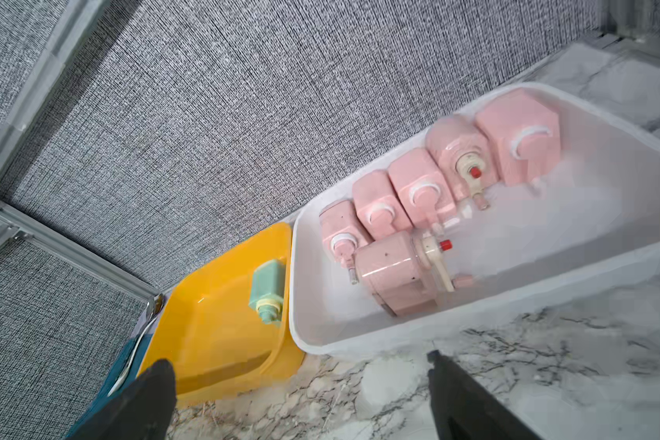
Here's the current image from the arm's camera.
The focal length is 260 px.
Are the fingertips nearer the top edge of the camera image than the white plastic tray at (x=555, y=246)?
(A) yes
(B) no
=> (B) no
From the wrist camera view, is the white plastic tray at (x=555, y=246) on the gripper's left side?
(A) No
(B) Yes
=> (A) No
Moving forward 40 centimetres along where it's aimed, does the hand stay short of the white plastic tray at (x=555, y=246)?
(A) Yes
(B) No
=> (B) No
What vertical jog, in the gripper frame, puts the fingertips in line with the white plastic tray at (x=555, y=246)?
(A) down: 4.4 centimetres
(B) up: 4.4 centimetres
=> (A) down: 4.4 centimetres
